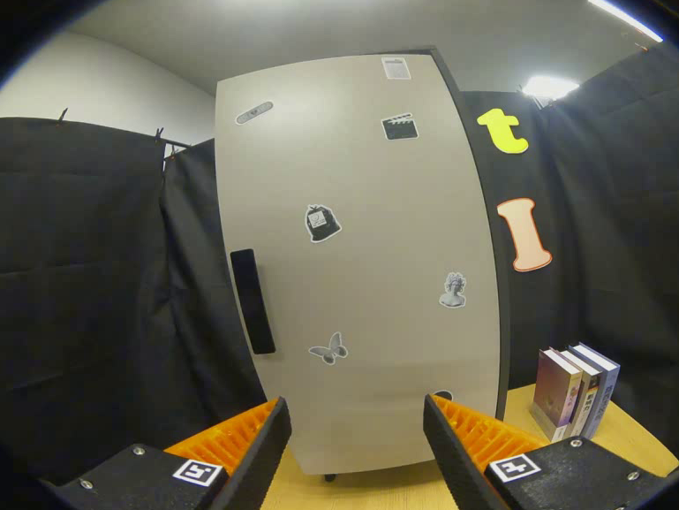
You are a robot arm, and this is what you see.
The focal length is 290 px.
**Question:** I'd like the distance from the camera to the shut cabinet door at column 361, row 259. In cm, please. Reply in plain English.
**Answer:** The depth is 32.6 cm.

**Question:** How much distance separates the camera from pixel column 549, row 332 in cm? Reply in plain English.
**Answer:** Roughly 82.3 cm from the viewpoint.

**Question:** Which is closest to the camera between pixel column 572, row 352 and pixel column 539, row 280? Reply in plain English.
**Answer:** It's pixel column 572, row 352.

